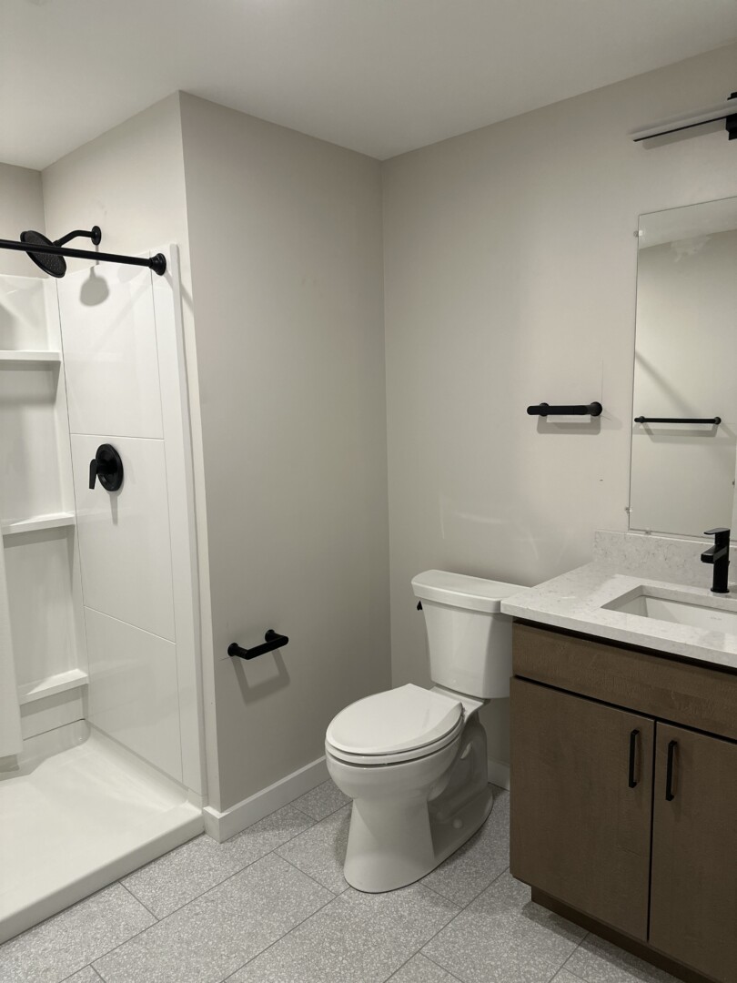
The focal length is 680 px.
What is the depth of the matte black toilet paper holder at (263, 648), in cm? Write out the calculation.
Opposite edges: (228, 656), (286, 635)
Actual size ≈ 20.3 cm
Apparent size = sqrt((286 - 228)^2 + (656 - 635)^2) = 62 px
Depth = focal length * actual size / apparent size = 680 * 20.3 / 62 = 222.6 cm
